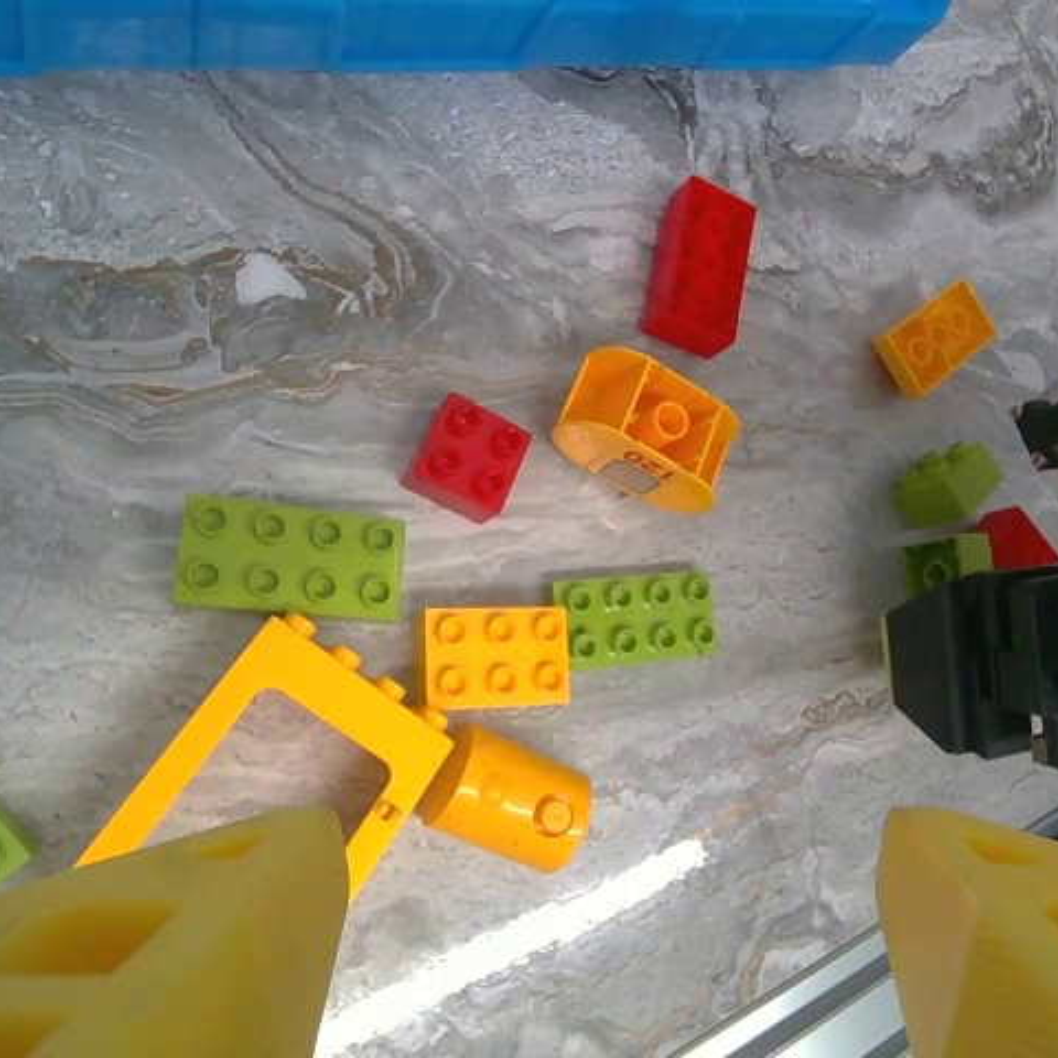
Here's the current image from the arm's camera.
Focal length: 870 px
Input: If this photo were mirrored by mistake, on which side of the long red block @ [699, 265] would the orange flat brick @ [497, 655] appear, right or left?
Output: right
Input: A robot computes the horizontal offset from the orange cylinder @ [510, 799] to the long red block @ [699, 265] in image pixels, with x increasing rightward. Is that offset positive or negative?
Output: positive
